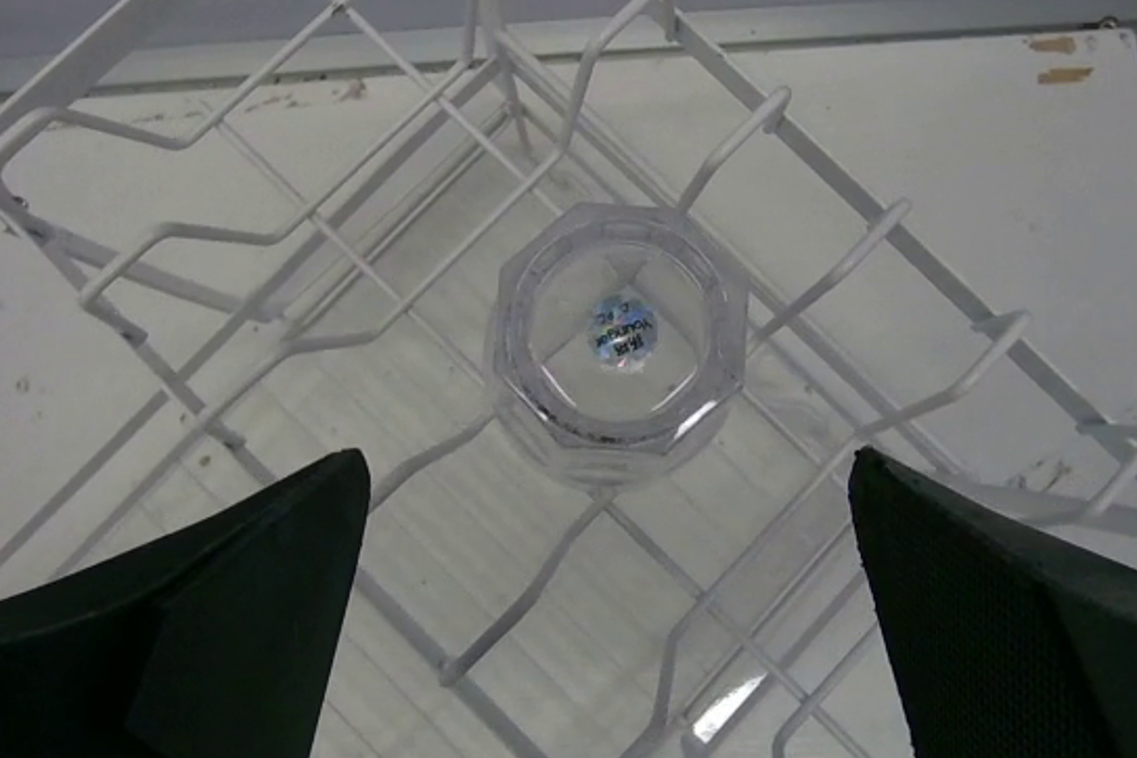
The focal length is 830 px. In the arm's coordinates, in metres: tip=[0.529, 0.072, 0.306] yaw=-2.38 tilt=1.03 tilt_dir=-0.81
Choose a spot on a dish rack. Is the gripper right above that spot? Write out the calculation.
Dish rack: at (710, 583)
Where the gripper would land: (601, 444)
Gap right in the image ≈ 0.053 m
Gap up in the image ≈ -0.060 m
Image right, in the arm's axes = (cos(yaw), sin(yaw)) = (cos(-2.38), sin(-2.38)) = (-0.724, -0.690)
Image up, in the arm's axes = (-sin(yaw), cos(yaw)) = (0.690, -0.724)
Move = gap right * image right + gap up * image up = 0.053 * (-0.724, -0.690) + (-0.060) * (0.690, -0.724) = (-0.080, 0.007) m
New position = tip + move = (0.529, 0.072) + (-0.080, 0.007) = (0.449, 0.079) m
Length of the move = sqrt((-0.080)^2 + 0.007^2) = 0.080 m
Lined up (within 0.02 m)? 0.080 >= 0.02, so no
